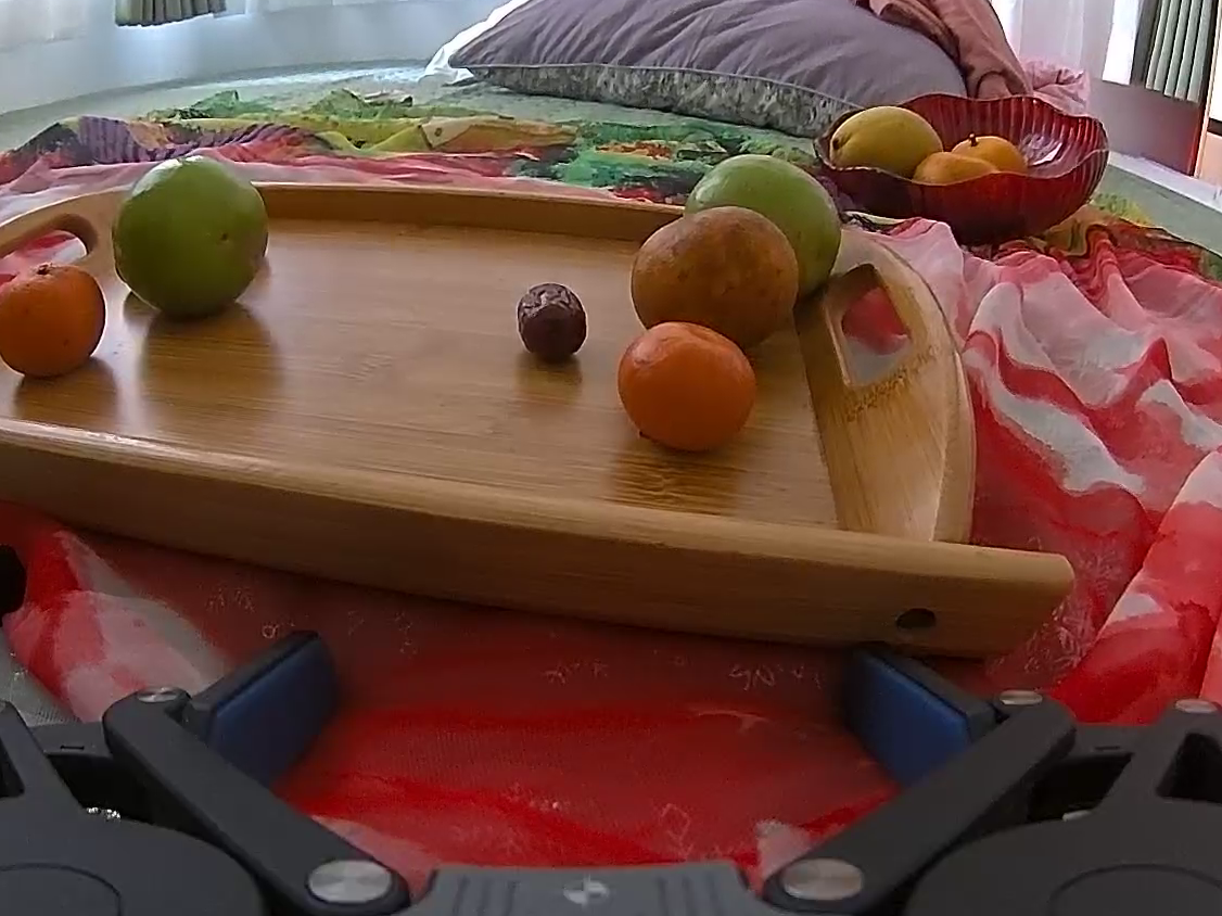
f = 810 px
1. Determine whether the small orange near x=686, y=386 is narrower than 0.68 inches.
Nope.
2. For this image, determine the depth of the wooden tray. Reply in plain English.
The estimated depth of the wooden tray from the camera is 8.3 inches.
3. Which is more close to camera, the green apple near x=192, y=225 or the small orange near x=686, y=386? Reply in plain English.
Comparing the green apple near x=192, y=225 and the small orange near x=686, y=386, the smaller distance from the camera belongs to the small orange.
